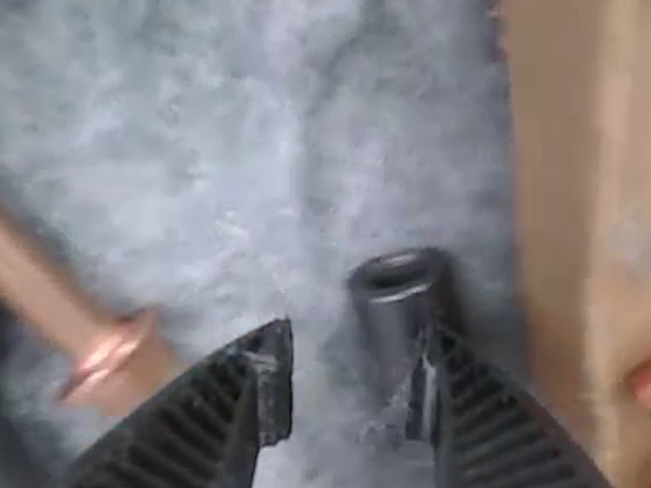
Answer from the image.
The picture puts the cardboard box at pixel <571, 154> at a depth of 111 mm.
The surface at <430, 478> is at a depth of 153 mm.
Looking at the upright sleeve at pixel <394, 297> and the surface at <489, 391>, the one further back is the upright sleeve at pixel <394, 297>.
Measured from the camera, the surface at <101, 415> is 141 mm away.
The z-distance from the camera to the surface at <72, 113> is 127 mm.
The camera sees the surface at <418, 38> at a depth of 130 mm.
